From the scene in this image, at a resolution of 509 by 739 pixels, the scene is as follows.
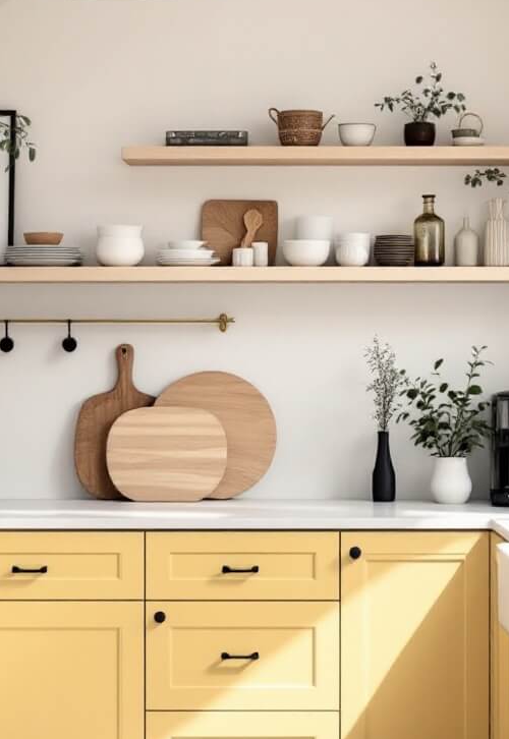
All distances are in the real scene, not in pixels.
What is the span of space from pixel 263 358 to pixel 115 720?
1.21m

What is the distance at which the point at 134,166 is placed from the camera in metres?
4.43

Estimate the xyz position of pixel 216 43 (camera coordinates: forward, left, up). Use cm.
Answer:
(442, 12, 101)

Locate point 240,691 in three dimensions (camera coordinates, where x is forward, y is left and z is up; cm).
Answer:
(380, 4, -85)

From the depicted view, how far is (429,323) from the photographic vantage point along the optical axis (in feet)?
14.5

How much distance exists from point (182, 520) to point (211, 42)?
154 centimetres

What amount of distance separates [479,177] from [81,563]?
1693 millimetres

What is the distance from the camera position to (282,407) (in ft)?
14.5

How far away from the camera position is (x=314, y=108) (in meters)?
4.44

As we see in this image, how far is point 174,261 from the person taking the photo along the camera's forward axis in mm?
4190

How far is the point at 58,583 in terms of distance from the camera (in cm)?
380

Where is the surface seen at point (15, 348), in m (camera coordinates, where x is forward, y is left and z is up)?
(4.42, 0.74, 0.06)

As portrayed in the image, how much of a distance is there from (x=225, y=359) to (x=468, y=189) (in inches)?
36.0

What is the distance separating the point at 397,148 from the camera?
4.19 meters

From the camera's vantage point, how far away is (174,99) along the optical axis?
4.42 meters

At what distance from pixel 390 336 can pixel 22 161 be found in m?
1.26

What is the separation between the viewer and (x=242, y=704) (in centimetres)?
380

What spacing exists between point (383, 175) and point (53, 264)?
1.05 meters
